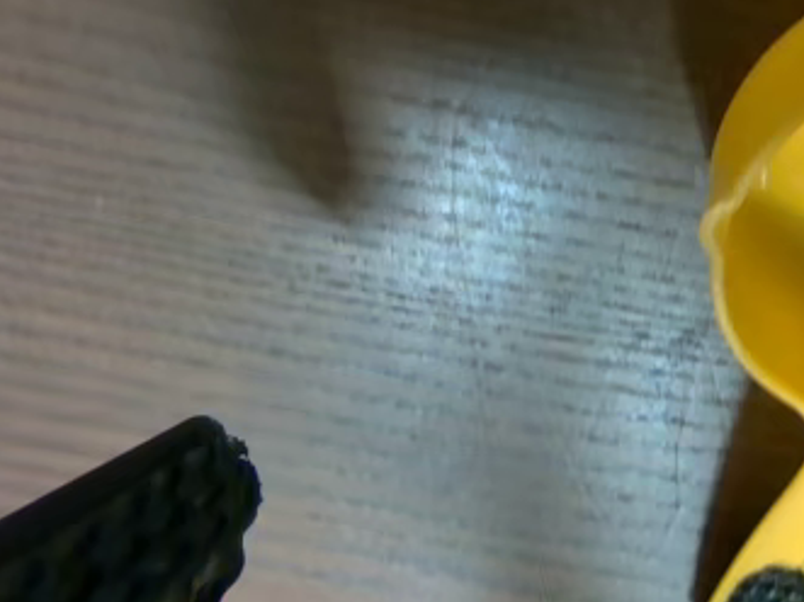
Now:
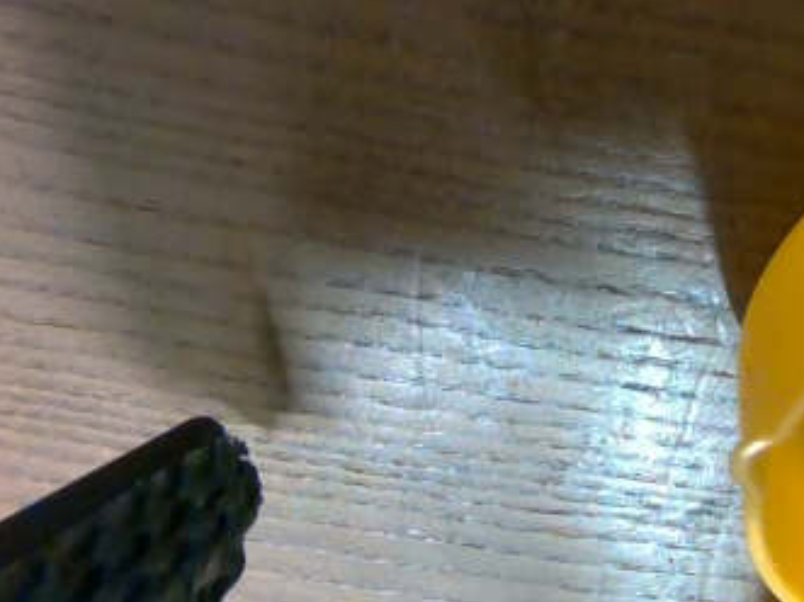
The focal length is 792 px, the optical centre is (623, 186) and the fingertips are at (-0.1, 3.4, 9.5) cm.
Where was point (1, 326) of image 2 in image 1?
[120, 163]
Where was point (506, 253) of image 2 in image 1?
[524, 106]
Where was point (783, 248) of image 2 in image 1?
[742, 89]
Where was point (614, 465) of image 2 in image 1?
[611, 296]
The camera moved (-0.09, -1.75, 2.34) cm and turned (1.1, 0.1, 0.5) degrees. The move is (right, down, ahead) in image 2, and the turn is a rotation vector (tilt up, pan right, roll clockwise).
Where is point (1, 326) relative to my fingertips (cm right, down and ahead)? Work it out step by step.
Match in image 1: (120, 163)
Lens distortion: small
Without the rotation = (120, 163) rotated by (-1.1, -0.1, -0.5) degrees = (118, 183)
Parallax in y = 183 - 326 = -143 px
Pixels from centre = 183 - 186 = -3 px
Depth = (focal length * move down - pixels from centre * move ahead) / parallax = (792 * (-1.75) - (-3) * 2.34) / (-143) = (-1386 - (-7.02)) / (-143) = -1378.98 / (-143) = 9.6 cm
Right of the camera = (x - centre x) * depth / focal length = (1 - 623) * 9.6 / 792 = -7.5 cm
Down from the camera = (y - centre y) * depth / focal length = (326 - 186) * 9.6 / 792 = 1.7 cm
Offset = (right, down, depth) - fingertips = (-7.5, 1.7, 9.6) - (-0.1, 3.4, 9.5) = (-7.4, -1.7, 0.1) cm
Is that point where the fingertips would close? no
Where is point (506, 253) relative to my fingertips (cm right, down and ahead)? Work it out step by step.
Match in image 1: (524, 106)
Lens distortion: small
Without the rotation = (524, 106) rotated by (-1.1, -0.1, -0.5) degrees = (522, 122)
Parallax in y = 122 - 253 = -131 px
Pixels from centre = 122 - 186 = -64 px
Depth = (focal length * move down - pixels from centre * move ahead) / parallax = (792 * (-1.75) - (-64) * 2.34) / (-131) = (-1386 - (-149.76)) / (-131) = -1236.24 / (-131) = 9.4 cm
Right of the camera = (x - centre x) * depth / focal length = (506 - 623) * 9.4 / 792 = -1.4 cm
Down from the camera = (y - centre y) * depth / focal length = (253 - 186) * 9.4 / 792 = 0.8 cm
Offset = (right, down, depth) - fingertips = (-1.4, 0.8, 9.4) - (-0.1, 3.4, 9.5) = (-1.3, -2.6, -0.1) cm
Is that point where the fingertips would close? no
